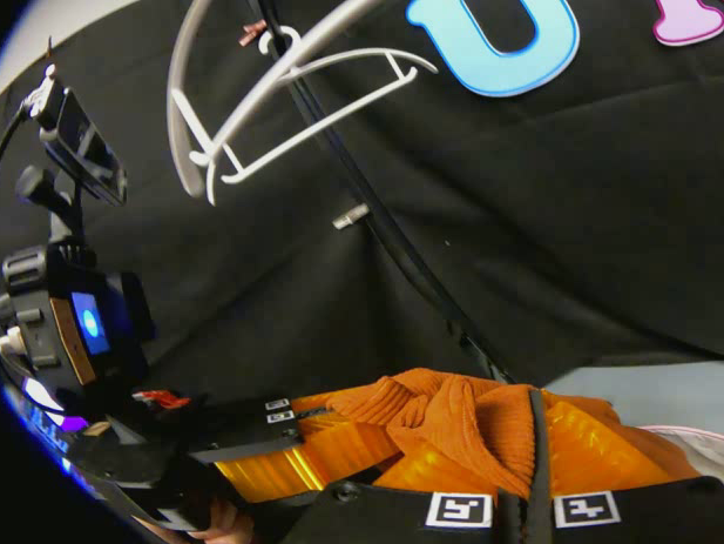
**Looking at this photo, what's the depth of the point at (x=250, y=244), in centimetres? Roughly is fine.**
113 cm

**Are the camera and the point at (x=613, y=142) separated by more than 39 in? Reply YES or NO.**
NO

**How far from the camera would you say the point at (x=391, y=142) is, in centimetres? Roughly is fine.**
88 cm

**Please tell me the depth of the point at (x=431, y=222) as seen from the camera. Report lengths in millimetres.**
989 mm

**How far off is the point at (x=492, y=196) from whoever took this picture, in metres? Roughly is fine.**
0.77 m

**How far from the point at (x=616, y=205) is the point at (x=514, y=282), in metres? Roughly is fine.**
0.43 m

